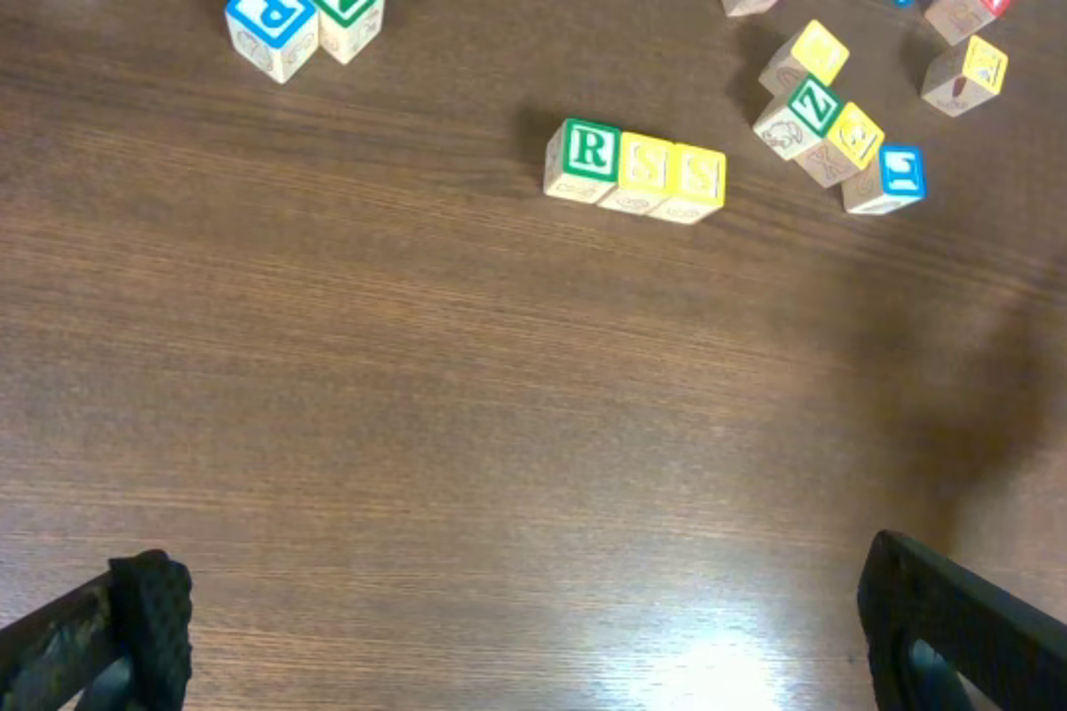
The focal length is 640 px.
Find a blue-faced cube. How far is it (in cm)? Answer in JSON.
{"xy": [888, 186], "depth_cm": 37.0}
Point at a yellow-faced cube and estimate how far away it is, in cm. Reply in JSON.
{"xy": [698, 166], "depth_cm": 33.8}
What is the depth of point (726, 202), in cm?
37.6
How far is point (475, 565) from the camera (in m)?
0.314
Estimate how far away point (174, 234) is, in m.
0.296
